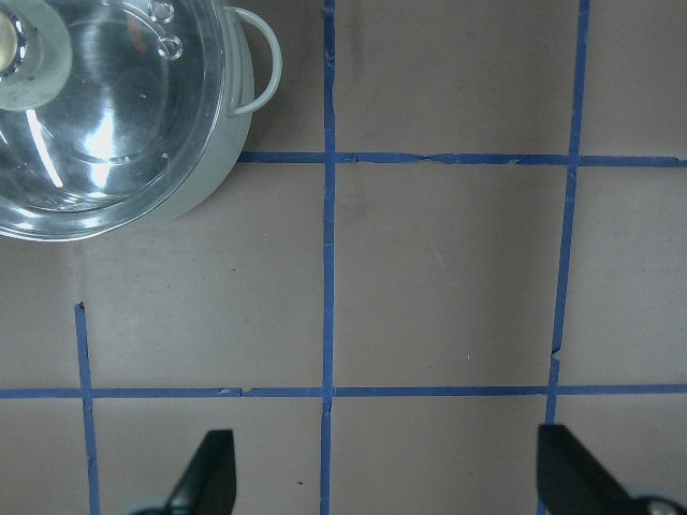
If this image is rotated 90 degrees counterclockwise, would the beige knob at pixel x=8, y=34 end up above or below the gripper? Below.
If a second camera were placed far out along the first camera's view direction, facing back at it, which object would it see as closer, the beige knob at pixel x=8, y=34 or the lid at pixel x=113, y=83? The lid.
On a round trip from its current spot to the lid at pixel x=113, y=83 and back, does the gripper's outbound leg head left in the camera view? Yes.
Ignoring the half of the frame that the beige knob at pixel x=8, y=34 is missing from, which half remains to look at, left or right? Left.
